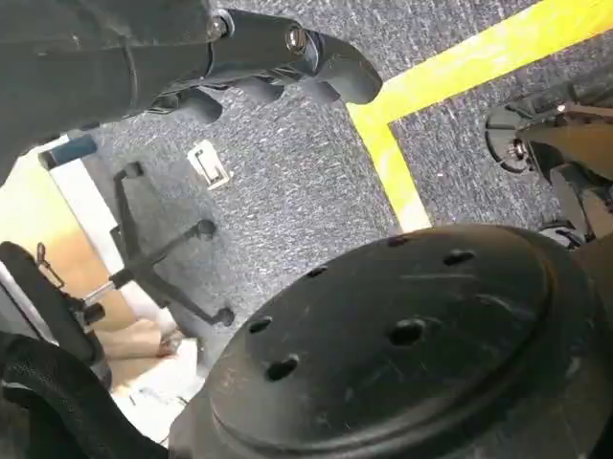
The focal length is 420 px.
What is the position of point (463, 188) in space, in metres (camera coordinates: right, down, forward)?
(0.284, -0.074, 0.784)

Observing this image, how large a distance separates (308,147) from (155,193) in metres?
0.58

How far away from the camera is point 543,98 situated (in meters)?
0.65

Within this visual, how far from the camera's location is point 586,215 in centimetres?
35.1

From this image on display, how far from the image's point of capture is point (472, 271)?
13.0 cm

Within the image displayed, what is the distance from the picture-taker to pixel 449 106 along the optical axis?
73.9cm

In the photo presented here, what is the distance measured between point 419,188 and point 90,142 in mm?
1025

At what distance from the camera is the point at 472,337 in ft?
0.35

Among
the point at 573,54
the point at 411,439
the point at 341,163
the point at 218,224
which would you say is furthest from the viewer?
the point at 218,224

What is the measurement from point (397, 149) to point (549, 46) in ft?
0.92

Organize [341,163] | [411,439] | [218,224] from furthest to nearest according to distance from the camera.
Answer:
[218,224]
[341,163]
[411,439]

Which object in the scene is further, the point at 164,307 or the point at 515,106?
the point at 164,307

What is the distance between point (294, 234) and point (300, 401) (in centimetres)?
92.7

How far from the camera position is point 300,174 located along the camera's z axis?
3.137ft

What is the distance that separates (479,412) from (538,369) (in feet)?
0.06

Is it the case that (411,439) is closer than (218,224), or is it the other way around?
(411,439)

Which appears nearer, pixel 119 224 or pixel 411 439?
pixel 411 439

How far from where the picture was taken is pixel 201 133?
3.475 ft

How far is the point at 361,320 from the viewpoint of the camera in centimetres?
12.9

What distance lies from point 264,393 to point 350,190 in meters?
0.81

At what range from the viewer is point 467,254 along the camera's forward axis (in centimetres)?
14.1

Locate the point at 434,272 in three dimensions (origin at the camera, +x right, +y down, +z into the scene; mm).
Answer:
(41, 14, 137)

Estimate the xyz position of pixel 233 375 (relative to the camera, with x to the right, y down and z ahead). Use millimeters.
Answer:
(-21, 42, 117)
